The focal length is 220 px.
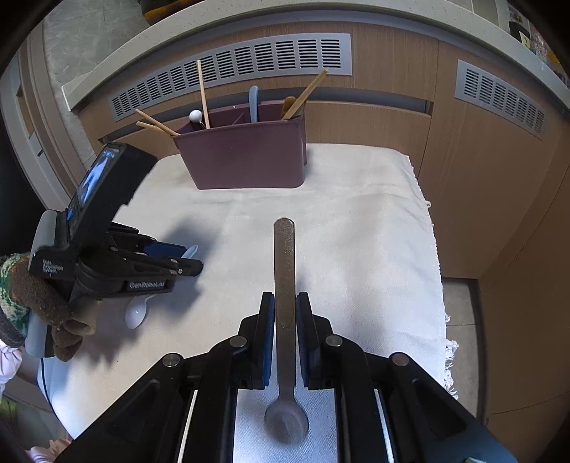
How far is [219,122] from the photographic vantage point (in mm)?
306

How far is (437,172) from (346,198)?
0.879ft

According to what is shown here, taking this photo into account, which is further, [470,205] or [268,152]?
[470,205]

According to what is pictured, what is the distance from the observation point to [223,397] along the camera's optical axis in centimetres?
5.2

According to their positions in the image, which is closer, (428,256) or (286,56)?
(428,256)

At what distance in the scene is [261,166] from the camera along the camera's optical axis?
0.285 meters

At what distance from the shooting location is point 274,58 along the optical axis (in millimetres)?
277

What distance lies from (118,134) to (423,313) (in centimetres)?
77.4

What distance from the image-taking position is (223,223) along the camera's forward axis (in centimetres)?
27.6

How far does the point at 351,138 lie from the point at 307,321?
14.76 inches

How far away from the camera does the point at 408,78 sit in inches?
9.74

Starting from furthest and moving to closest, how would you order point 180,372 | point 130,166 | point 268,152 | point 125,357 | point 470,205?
point 470,205 > point 268,152 > point 125,357 > point 130,166 > point 180,372

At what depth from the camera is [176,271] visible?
18.0cm

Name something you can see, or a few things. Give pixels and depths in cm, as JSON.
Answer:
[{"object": "maroon utensil caddy", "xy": [246, 157], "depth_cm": 27.6}, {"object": "white cloth", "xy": [356, 214], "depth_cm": 25.5}, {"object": "dark metal spoon", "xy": [284, 271], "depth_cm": 11.1}, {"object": "white spoon", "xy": [137, 313], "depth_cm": 20.2}]

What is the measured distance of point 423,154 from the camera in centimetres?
34.5

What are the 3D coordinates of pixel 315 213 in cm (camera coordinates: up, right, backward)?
(3.5, 3.9, -26.8)

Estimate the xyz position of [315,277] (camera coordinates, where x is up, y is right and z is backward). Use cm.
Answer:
(-3.5, 3.1, -21.0)

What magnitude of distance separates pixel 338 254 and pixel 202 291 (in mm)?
148
